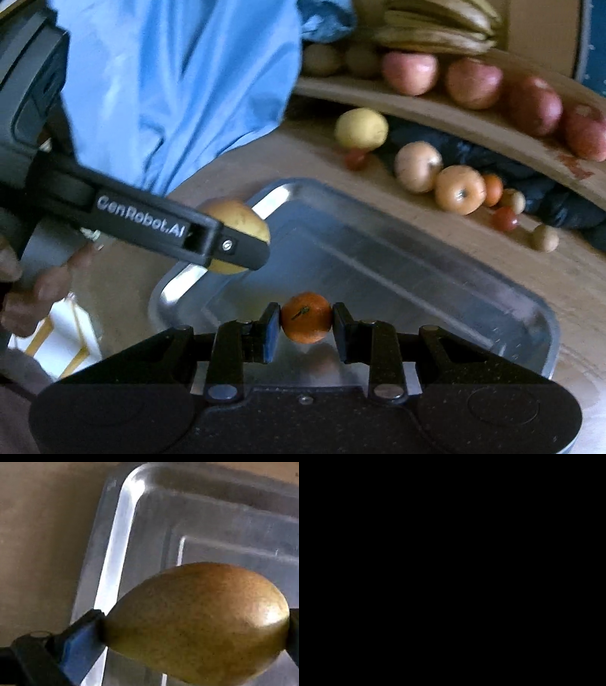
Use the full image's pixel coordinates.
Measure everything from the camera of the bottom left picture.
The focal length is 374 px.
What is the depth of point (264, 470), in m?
0.285
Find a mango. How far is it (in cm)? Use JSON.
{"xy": [199, 621], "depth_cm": 12.6}
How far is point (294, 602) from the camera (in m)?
0.233
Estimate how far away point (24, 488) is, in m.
0.223
